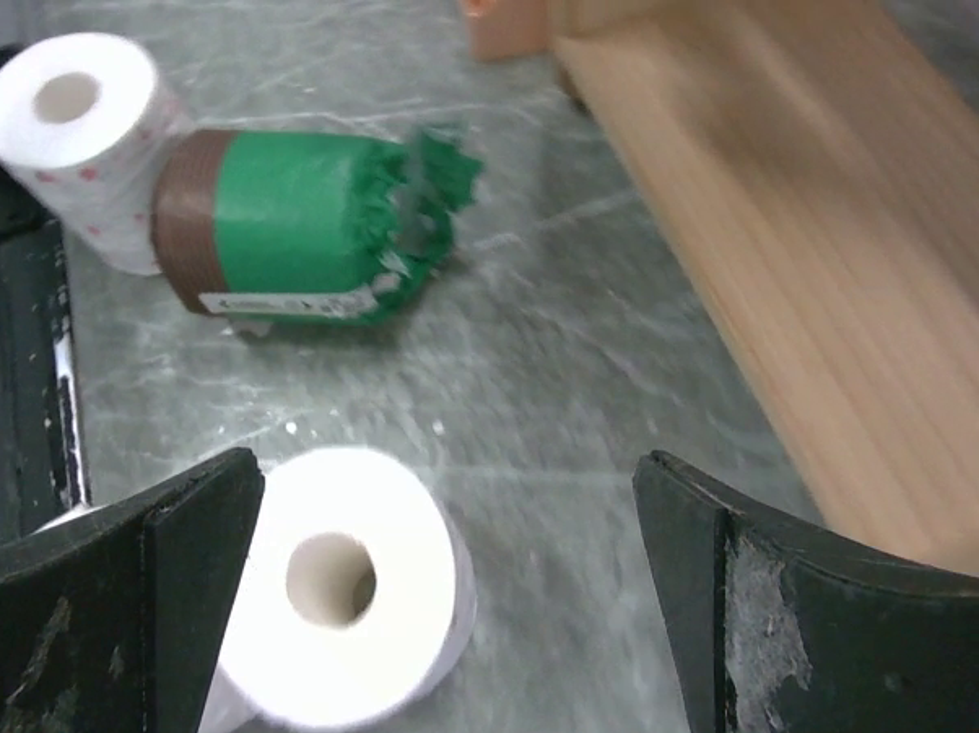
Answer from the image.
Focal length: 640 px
(1) A robot computes the horizontal offset from the bare white roll at <80, 117> to the plain white roll at <355, 602> in image pixels, with x increasing rightward. Is that offset negative or positive?
A. negative
B. positive
Solution: B.
(2) Would moving the plain white roll at <355, 602> leftward in the camera view bring it horizontally closer to the bare white roll at <80, 117>?
A. no
B. yes
Solution: B.
(3) If the screen darkens row by row starting at the top, which of the bare white roll at <80, 117> or the plain white roll at <355, 602> goes dark first?
A. the bare white roll
B. the plain white roll
Solution: A.
